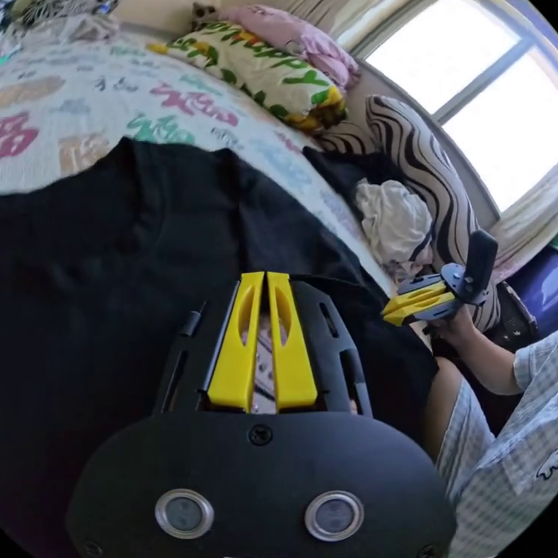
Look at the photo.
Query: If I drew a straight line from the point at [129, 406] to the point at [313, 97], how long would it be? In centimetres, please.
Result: 96.5 centimetres
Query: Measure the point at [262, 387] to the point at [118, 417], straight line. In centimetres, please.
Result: 11.5 centimetres
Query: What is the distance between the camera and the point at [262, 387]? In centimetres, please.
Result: 16.9 centimetres
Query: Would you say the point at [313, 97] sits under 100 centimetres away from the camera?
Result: yes
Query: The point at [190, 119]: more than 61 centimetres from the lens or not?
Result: no
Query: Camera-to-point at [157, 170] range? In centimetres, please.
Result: 19.0 centimetres
